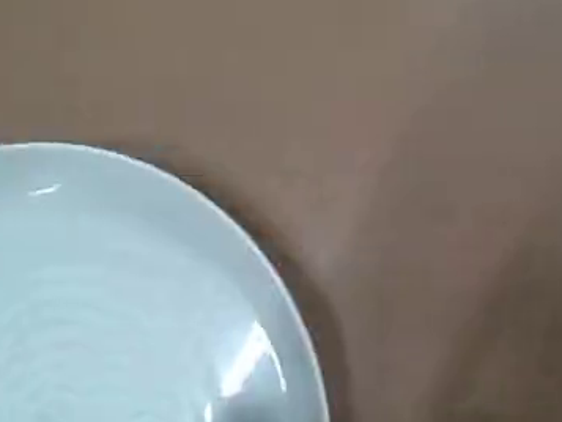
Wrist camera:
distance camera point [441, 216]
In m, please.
0.185m
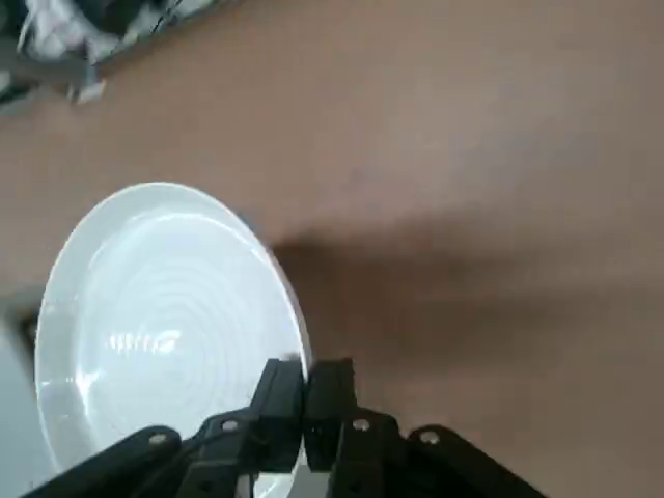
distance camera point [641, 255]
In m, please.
0.462m
